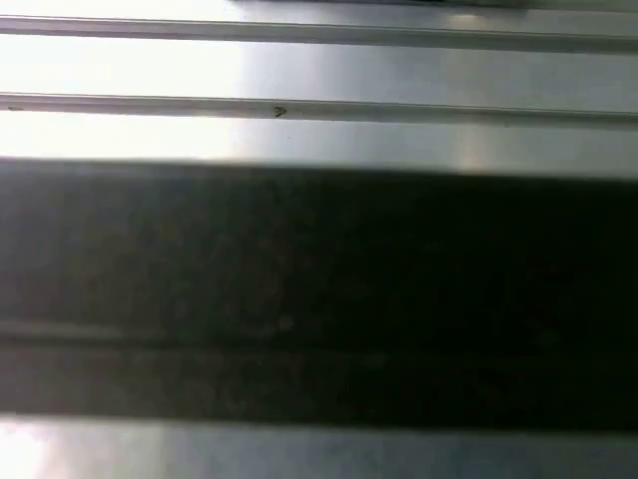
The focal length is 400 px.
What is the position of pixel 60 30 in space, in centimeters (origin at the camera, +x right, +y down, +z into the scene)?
(-13.2, -11.0, 20.1)

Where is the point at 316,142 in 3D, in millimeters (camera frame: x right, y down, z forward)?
(0, -52, 201)

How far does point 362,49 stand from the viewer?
203 mm

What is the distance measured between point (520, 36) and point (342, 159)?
0.373ft

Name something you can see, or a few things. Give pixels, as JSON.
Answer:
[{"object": "dark band", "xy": [319, 300]}]

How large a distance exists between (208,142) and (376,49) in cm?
9.8

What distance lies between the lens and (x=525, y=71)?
20.2 centimetres

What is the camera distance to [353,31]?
8.00 inches

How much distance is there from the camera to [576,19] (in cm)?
20.4

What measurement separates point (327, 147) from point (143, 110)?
9.6cm

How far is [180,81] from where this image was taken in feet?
0.660

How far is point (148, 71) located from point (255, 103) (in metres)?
0.057

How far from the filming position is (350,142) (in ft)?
0.658

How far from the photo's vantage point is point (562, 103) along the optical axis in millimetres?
201

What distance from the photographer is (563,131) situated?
0.659ft
